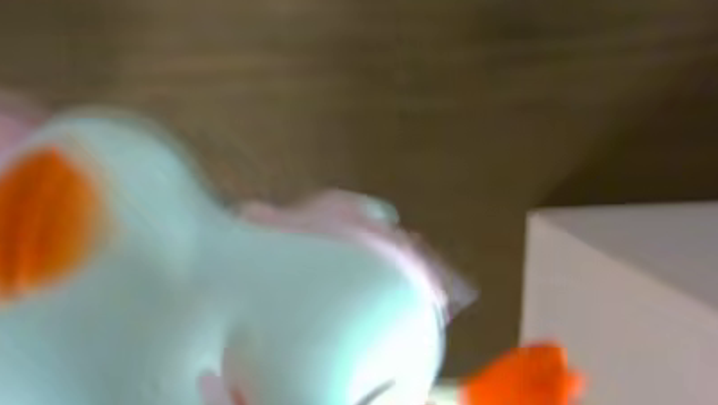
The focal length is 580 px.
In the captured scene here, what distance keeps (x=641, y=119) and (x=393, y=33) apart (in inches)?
3.69

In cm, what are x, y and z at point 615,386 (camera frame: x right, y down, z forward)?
(6.7, 4.9, 16.3)

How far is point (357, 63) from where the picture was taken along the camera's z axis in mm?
204

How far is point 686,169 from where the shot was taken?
8.85 inches

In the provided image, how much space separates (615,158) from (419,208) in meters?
0.072

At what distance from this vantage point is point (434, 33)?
0.205m

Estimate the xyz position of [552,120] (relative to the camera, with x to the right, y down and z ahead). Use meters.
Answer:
(0.067, -0.029, 0.216)

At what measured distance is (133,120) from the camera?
0.199 metres

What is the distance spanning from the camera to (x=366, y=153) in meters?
0.211

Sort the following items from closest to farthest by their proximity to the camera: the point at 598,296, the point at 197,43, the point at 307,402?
the point at 307,402 → the point at 598,296 → the point at 197,43

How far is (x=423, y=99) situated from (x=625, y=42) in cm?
7.2

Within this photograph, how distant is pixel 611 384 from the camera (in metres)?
0.165

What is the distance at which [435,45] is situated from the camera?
20.6 centimetres

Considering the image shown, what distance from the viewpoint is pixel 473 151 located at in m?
0.215

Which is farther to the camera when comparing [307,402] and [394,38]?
[394,38]

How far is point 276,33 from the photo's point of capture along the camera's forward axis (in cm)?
19.9

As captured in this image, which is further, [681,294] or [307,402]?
[681,294]

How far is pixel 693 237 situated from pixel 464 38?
9.4 centimetres

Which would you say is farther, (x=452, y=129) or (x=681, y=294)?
(x=452, y=129)

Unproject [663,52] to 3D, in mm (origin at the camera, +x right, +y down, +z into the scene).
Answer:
(104, -52, 216)

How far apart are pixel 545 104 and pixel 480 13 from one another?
0.129 feet

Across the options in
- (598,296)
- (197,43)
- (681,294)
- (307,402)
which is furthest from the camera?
(197,43)

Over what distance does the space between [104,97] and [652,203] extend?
20.1 centimetres
